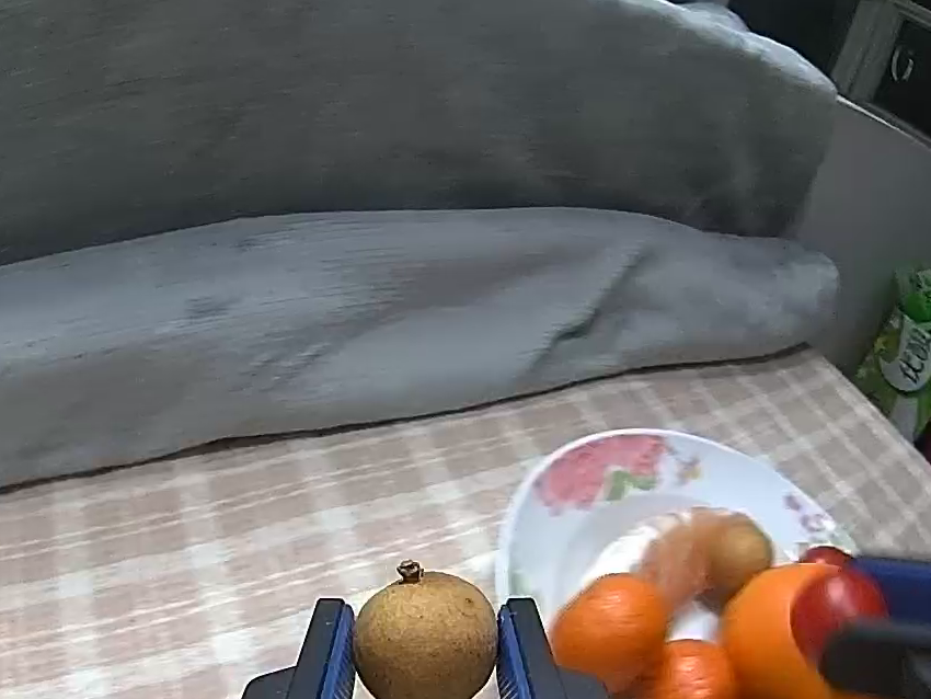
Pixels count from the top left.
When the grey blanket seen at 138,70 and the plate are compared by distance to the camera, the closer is the grey blanket.
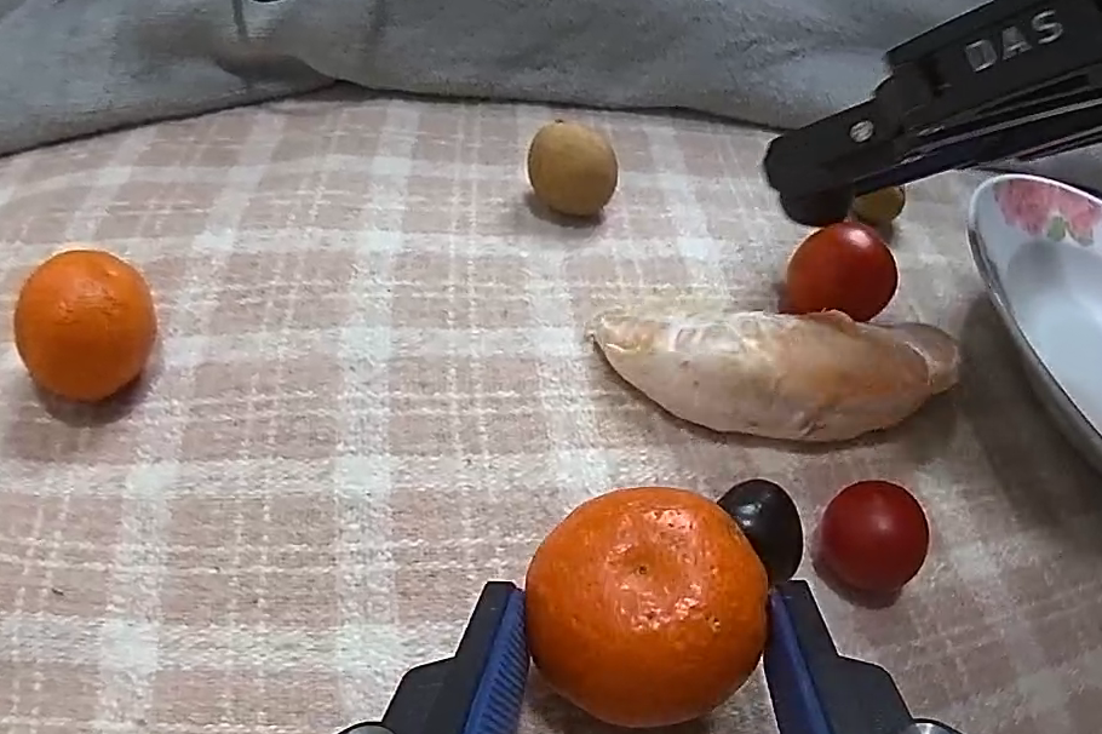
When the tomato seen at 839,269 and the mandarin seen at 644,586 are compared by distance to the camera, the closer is the mandarin.
